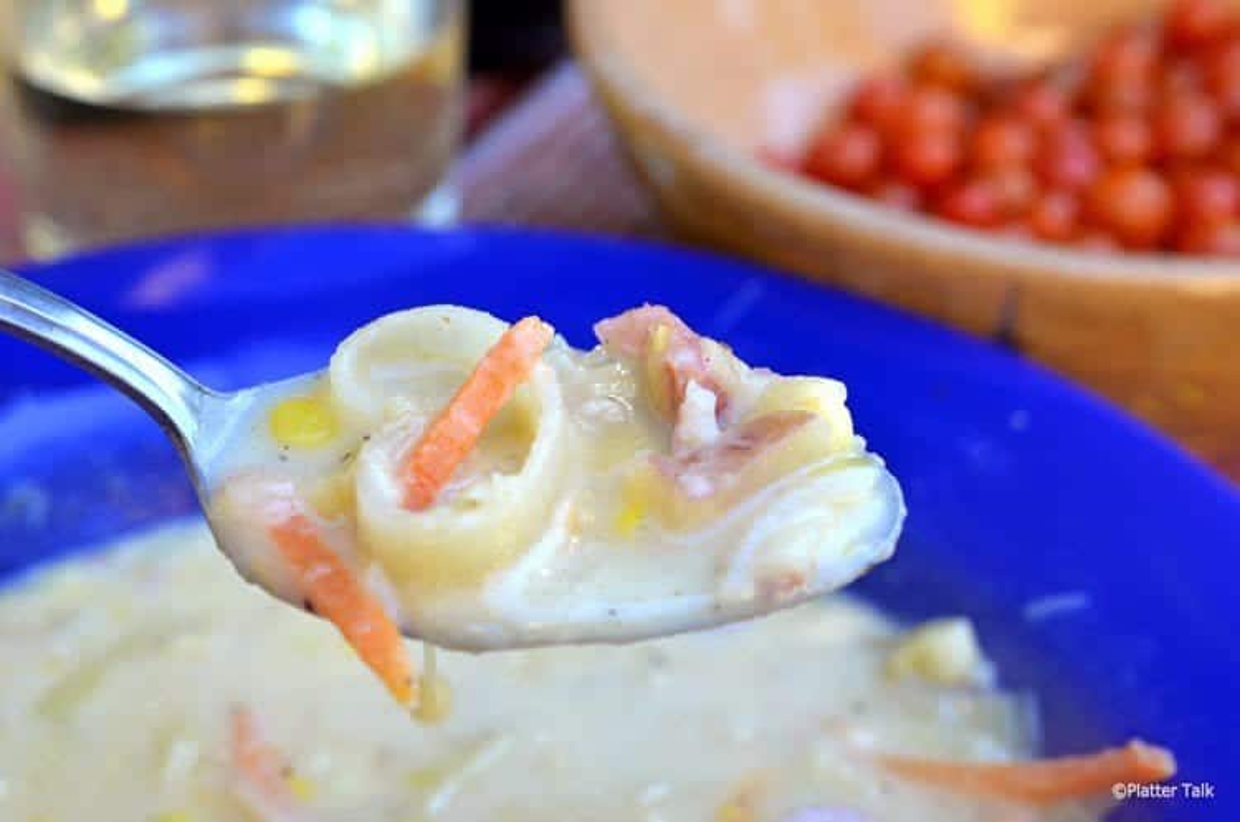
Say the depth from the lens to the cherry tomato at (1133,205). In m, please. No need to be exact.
0.56 metres

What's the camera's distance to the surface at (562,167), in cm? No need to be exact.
62 centimetres

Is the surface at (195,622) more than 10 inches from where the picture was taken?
yes

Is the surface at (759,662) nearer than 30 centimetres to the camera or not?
no

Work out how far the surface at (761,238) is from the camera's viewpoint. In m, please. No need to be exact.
0.52 metres

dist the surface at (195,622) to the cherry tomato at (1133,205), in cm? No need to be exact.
22 centimetres

